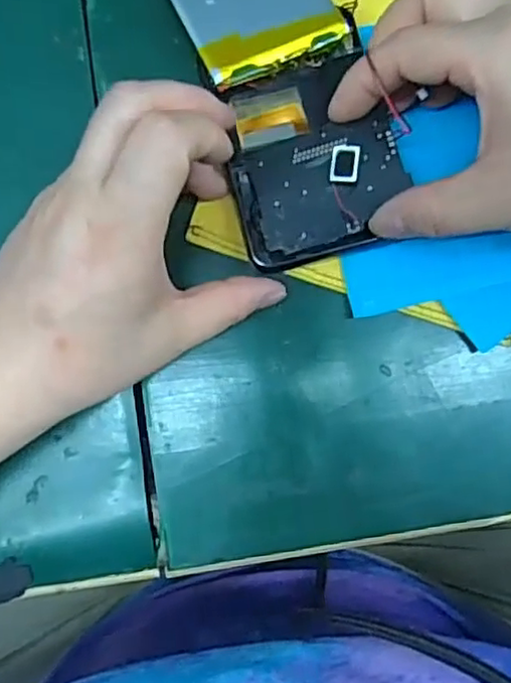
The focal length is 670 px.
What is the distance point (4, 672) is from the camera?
42.6 centimetres

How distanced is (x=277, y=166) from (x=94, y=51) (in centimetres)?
10.2

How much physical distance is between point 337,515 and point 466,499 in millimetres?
58

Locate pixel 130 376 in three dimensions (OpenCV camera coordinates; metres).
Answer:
(-0.048, 0.013, 0.254)

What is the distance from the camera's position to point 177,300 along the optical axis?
0.255 meters

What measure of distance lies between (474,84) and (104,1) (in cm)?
17.7

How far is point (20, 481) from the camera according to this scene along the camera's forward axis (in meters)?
0.291

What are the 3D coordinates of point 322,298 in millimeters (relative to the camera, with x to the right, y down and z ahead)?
(30, -19, 296)

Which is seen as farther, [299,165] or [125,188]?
[299,165]

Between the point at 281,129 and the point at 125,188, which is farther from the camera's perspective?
the point at 281,129

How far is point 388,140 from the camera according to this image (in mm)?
276

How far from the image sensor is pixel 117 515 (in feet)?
0.949

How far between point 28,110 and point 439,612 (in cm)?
32.1

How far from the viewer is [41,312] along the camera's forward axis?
0.756 ft

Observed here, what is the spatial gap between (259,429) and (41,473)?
0.096 meters

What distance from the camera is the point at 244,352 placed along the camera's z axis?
0.970 ft

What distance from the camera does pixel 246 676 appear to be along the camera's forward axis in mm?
260

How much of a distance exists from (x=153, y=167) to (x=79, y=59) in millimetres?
119

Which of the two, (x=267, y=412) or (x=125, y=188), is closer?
(x=125, y=188)

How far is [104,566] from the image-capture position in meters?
0.289

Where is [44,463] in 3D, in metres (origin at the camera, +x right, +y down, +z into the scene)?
(-0.091, 0.053, 0.291)
